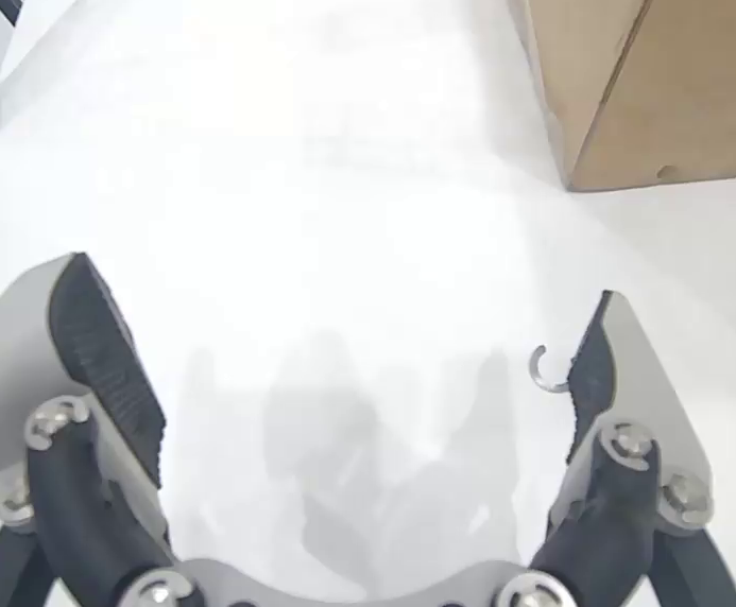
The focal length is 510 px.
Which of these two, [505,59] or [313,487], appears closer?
[313,487]

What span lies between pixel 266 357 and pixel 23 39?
274 mm

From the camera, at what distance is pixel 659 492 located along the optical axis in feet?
0.264

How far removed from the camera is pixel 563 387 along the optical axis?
190mm

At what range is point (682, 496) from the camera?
83mm

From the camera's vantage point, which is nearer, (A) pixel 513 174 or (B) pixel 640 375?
(B) pixel 640 375

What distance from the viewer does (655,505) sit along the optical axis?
0.078 meters

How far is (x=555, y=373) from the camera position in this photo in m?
0.193

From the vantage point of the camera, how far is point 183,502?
191mm

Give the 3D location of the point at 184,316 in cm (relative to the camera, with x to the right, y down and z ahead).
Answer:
(-7.9, 0.6, 21.7)

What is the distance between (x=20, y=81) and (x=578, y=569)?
36.1 centimetres

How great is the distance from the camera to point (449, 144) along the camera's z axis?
0.236 m

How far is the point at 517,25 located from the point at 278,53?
128mm

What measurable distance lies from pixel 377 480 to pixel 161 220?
154 millimetres

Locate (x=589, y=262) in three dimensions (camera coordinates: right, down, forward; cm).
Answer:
(9.0, -1.7, 20.7)

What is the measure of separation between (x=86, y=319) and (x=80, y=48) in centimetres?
28.0

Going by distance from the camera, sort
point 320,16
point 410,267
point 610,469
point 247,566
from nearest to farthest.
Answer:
point 610,469
point 247,566
point 410,267
point 320,16

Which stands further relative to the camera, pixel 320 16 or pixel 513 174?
pixel 320 16

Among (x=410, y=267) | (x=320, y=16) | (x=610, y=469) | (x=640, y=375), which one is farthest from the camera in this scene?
(x=320, y=16)

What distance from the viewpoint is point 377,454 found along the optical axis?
0.190 m

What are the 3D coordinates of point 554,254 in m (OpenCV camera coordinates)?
(0.077, -0.020, 0.210)

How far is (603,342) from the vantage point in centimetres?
10.9

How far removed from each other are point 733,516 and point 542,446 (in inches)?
2.48
